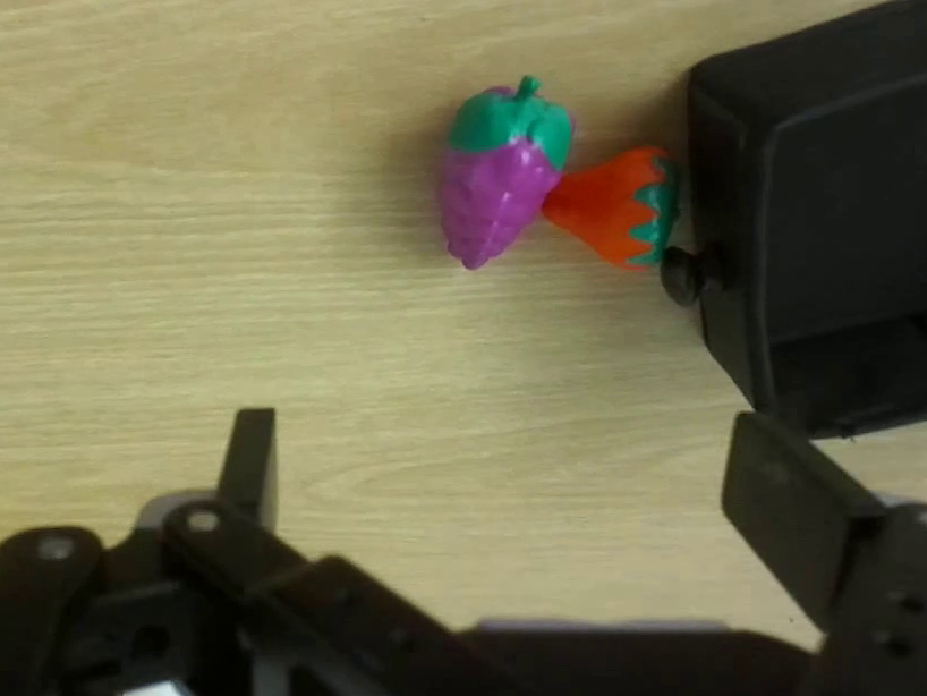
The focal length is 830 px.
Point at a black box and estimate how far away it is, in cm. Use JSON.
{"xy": [883, 124], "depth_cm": 32.1}
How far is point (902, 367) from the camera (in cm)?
33.9
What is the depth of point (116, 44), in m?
0.31
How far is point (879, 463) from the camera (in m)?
0.42
